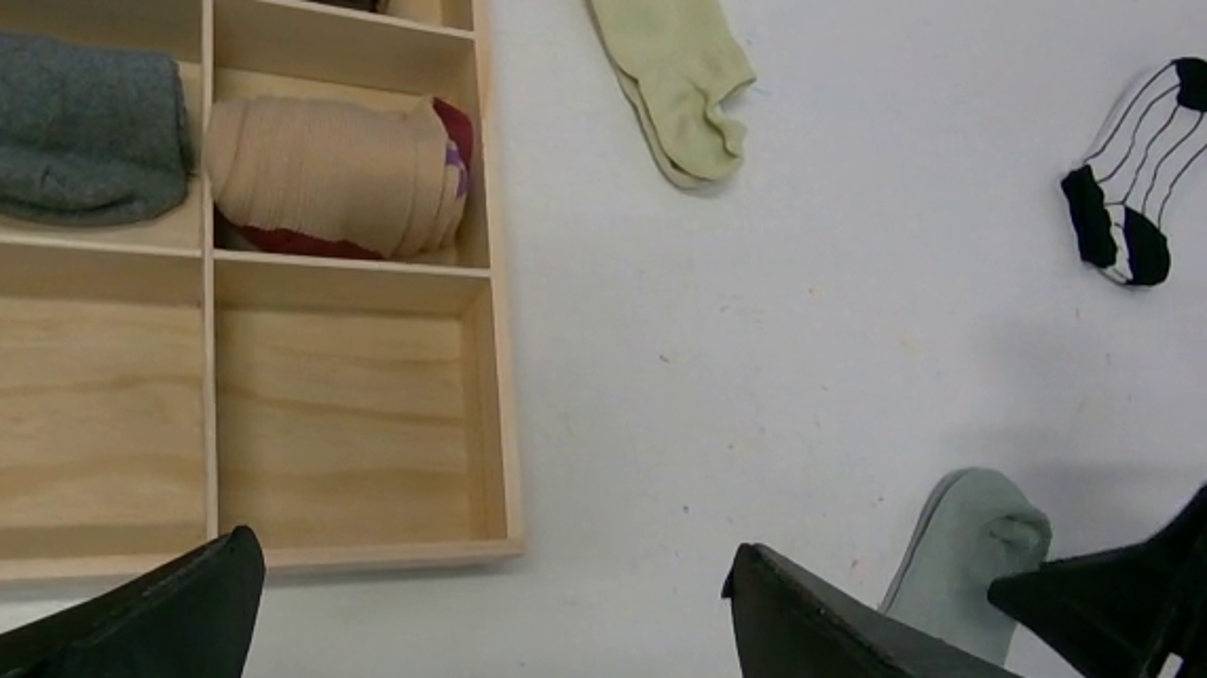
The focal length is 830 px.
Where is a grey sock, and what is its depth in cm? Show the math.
Location: (53, 132)
Endpoints: (24, 219), (49, 41)
Size in pixels = √((49 − 24)² + (219 − 41)²) = 180 px
Physical size ≈ 6.4 cm
Depth = focal length × physical size ÷ size in pixels = 830 × 6.4 ÷ 180 = 29.5 cm
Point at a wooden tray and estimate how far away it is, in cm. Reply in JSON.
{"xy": [87, 400], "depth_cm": 31.6}
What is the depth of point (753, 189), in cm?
45.5
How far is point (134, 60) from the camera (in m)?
0.30
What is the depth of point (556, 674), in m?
0.37
